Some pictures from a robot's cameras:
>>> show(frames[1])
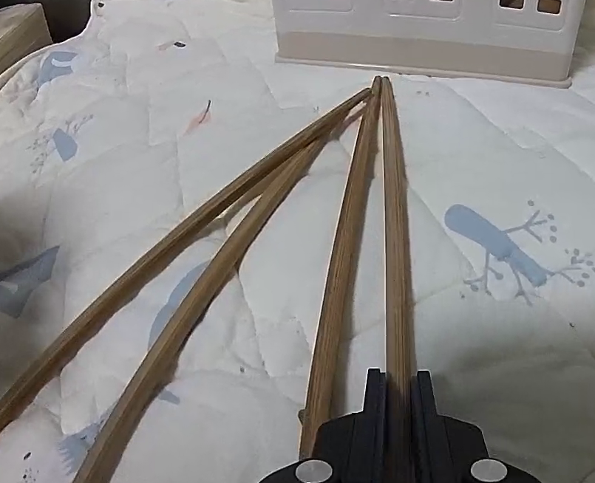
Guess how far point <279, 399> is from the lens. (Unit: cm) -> 13 cm
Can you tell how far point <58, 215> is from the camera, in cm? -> 21 cm
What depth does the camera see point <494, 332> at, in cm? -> 13 cm
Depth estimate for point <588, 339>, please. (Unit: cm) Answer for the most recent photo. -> 12 cm
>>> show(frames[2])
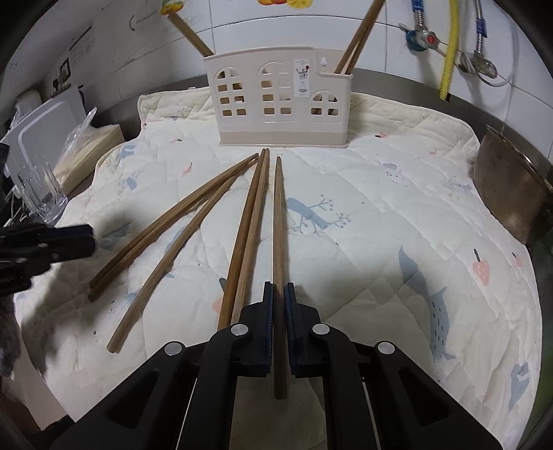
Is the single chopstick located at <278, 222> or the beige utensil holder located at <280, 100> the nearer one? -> the single chopstick
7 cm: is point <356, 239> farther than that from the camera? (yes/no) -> yes
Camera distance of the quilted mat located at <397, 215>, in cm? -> 18 cm
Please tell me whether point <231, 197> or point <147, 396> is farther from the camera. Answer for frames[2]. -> point <231, 197>
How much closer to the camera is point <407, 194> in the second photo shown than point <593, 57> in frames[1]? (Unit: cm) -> 6 cm
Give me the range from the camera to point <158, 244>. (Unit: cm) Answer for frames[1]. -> 18 cm
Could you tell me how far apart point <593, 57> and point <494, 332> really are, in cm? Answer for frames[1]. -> 26 cm
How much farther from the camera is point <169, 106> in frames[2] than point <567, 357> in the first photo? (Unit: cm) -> 24 cm
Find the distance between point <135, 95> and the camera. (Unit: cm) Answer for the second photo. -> 39 cm
